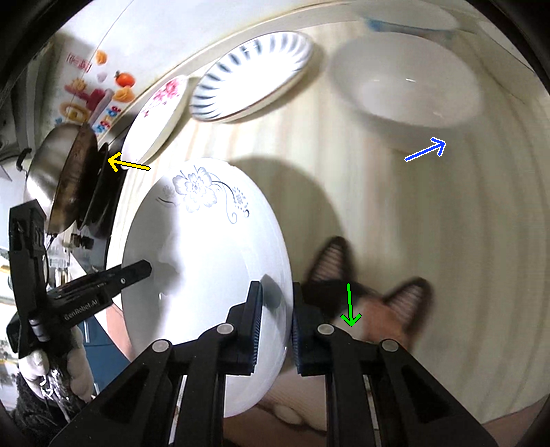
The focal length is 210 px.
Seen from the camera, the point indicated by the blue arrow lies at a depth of 4 inches.
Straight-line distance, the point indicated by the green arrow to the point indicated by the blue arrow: 6 inches.
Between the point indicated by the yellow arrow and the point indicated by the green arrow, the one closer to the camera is the point indicated by the green arrow.
